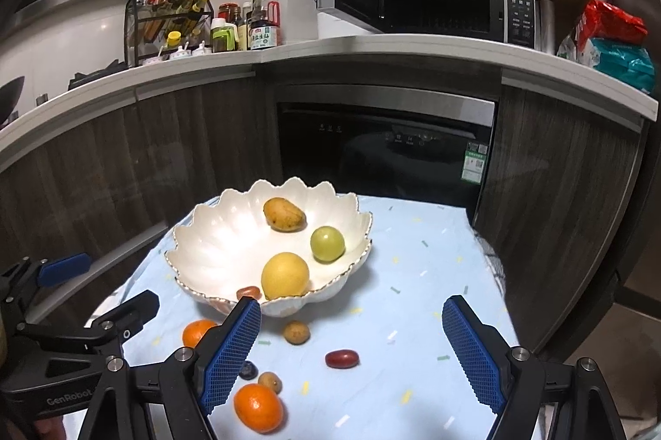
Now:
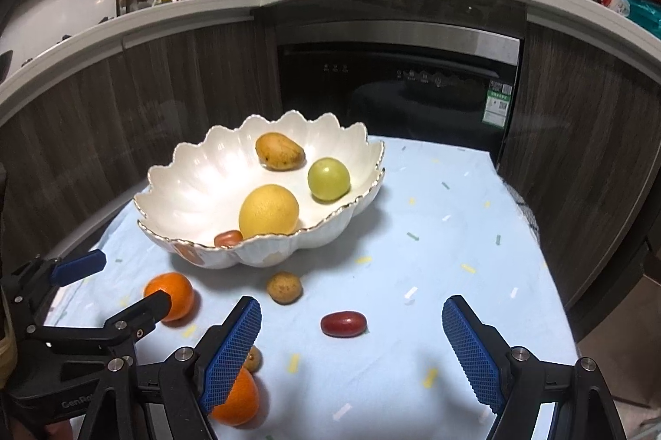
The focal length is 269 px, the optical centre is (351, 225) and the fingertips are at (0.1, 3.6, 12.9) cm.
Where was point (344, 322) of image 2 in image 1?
[342, 357]
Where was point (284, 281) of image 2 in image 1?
[296, 328]
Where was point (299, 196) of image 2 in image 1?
[305, 259]
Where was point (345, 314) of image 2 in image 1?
[343, 351]
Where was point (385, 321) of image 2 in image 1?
[374, 356]
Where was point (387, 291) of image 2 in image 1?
[375, 334]
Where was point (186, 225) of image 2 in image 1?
[210, 279]
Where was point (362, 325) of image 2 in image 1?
[355, 359]
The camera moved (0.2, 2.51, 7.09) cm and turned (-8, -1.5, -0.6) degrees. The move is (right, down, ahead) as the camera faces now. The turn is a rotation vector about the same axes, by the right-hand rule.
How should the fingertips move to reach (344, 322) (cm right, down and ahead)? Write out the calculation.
In image 1: (342, 357)
Lens distortion: small
With the camera's turn undone = (342, 357) rotated by (8, 1.5, 0.6) degrees = (348, 313)
Disparity in y = 313 - 322 = -9 px, too small to triangulate
Estimated depth ≈ 18.0 cm
Right of the camera ≈ -0.4 cm
Down from the camera ≈ 6.8 cm
From the fingertips = (right, down, depth) - fingertips = (-0.4, 6.8, 18.0) - (0.1, 3.6, 12.9) = (-0.5, 3.2, 5.1) cm
Is that point where the fingertips would close? no
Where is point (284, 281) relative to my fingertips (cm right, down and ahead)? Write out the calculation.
In image 1: (296, 328)
Lens distortion: too large to triangulate
Estimated depth ≈ 20.2 cm
Right of the camera ≈ -5.2 cm
Down from the camera ≈ 4.4 cm
From the fingertips = (right, down, depth) - fingertips = (-5.2, 4.4, 20.2) - (0.1, 3.6, 12.9) = (-5.3, 0.8, 7.3) cm
Is that point where the fingertips would close? no
